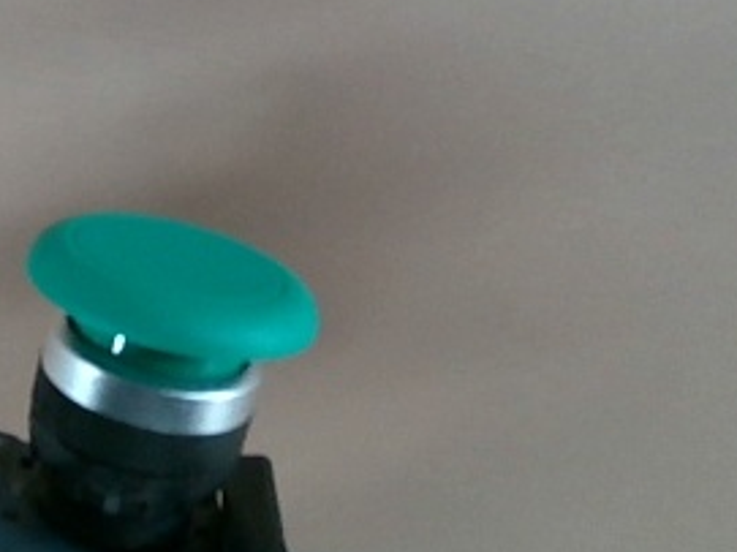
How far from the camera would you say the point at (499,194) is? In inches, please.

12.4 inches

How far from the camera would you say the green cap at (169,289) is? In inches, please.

5.3 inches

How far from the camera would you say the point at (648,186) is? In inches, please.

12.6 inches

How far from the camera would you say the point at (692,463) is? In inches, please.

14.1 inches

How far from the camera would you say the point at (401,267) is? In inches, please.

12.6 inches

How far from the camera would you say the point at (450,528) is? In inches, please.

14.0 inches

